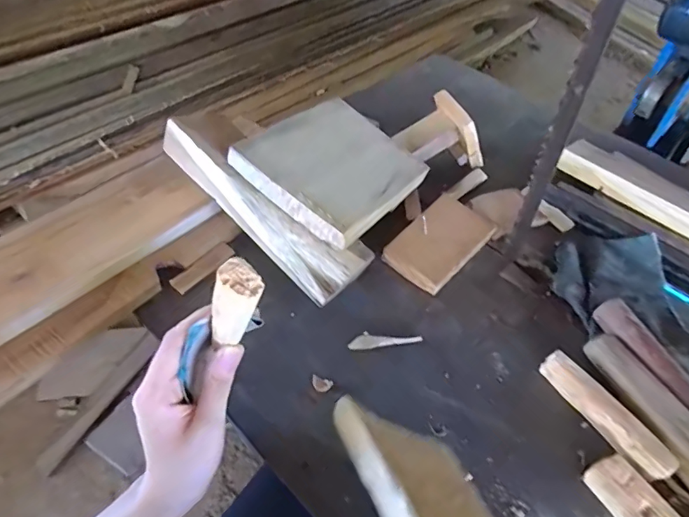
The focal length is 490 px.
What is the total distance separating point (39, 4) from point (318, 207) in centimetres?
116.3

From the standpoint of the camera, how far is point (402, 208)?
556 mm

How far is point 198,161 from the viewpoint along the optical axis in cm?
47.9

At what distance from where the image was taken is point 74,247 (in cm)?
46.3

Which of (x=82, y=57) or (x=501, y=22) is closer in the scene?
(x=82, y=57)

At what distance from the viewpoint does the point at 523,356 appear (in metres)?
0.444

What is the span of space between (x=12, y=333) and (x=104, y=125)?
98.5cm

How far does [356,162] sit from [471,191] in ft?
0.561

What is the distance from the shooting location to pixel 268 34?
1510 mm

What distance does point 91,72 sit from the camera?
1.291 metres

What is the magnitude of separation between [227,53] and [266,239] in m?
1.179

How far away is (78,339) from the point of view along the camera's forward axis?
417mm

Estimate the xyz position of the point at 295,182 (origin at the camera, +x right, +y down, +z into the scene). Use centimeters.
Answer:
(-4.5, -6.9, 44.1)

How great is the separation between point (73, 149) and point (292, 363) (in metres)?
1.058

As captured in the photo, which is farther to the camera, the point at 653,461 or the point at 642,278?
the point at 642,278

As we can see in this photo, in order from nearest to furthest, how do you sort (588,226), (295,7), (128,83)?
(588,226), (128,83), (295,7)

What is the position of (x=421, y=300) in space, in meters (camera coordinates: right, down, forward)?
(0.075, 0.042, 0.477)

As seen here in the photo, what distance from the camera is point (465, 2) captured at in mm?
2069

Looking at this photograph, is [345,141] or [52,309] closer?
[52,309]

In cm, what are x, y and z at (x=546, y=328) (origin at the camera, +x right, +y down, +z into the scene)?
(19.4, 6.8, 46.7)

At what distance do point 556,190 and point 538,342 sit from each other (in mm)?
205

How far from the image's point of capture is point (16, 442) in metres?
1.082

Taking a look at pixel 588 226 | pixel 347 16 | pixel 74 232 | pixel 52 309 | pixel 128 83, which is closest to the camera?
pixel 52 309
